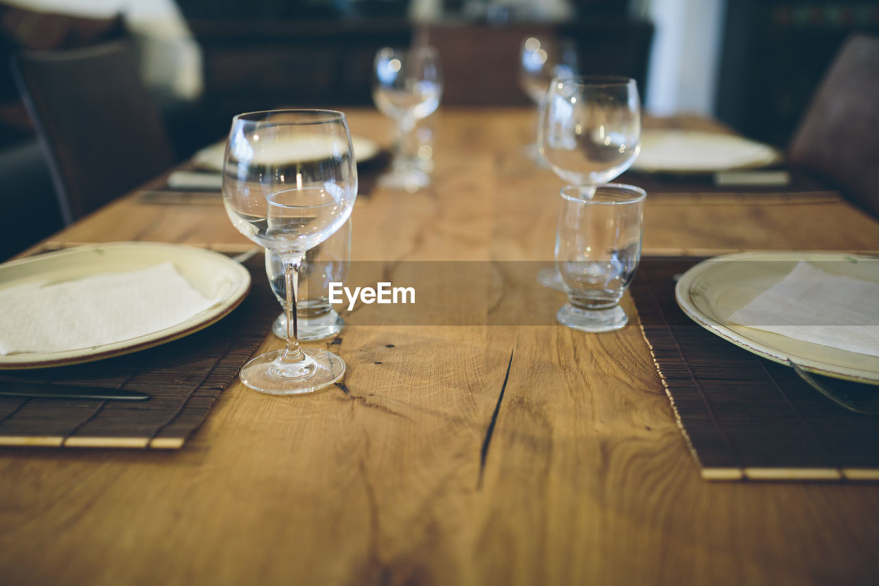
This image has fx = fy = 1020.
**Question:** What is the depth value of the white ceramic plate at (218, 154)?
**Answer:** approx. 1202 millimeters

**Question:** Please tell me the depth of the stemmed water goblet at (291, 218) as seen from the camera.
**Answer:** approx. 681 millimeters

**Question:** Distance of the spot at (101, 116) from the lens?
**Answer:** approx. 1344 millimeters

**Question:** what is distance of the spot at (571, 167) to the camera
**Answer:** approx. 926 millimeters

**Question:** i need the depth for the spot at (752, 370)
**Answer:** approx. 706 millimeters

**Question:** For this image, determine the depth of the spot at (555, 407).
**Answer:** approx. 672 millimeters

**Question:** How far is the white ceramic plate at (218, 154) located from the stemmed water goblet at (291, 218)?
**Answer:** approx. 557 millimeters

